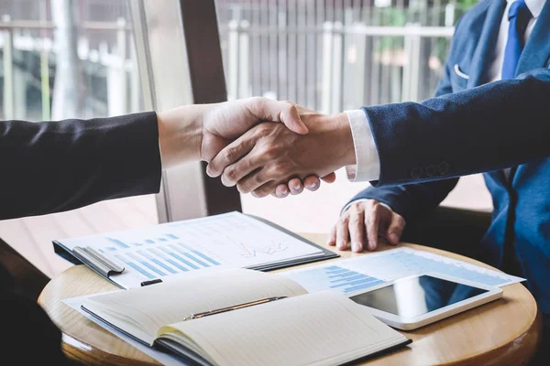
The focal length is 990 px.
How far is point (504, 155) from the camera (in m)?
1.418
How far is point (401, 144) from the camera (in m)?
1.376
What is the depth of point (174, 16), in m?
1.893
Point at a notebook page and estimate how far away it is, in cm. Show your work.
Position in the image: (188, 298)
Edge pixels: (85, 307), (300, 285)
Size in pixels = sqrt((300 - 85)^2 + (307 - 285)^2) = 216 px
Actual size ≈ 24.7 cm
Depth = focal length * actual size / size in pixels = 990 * 24.7 / 216 = 113.2 cm
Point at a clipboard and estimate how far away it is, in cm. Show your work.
Position in the image: (115, 267)
Edge pixels: (58, 253), (335, 253)
Size in pixels = 335 - 58 = 277 px
Actual size ≈ 37.4 cm
Depth = focal length * actual size / size in pixels = 990 * 37.4 / 277 = 133.7 cm
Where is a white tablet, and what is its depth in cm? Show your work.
Position in the image: (424, 299)
Edge pixels: (349, 297), (501, 292)
Size in pixels = sqrt((501 - 349)^2 + (297 - 292)^2) = 152 px
Actual size ≈ 18.3 cm
Depth = focal length * actual size / size in pixels = 990 * 18.3 / 152 = 119.2 cm
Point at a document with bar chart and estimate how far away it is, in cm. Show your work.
Position in the image: (197, 248)
Edge pixels: (54, 242), (332, 253)
Size in pixels = sqrt((332 - 54)^2 + (253 - 242)^2) = 278 px
Actual size ≈ 39.3 cm
Depth = focal length * actual size / size in pixels = 990 * 39.3 / 278 = 140.0 cm
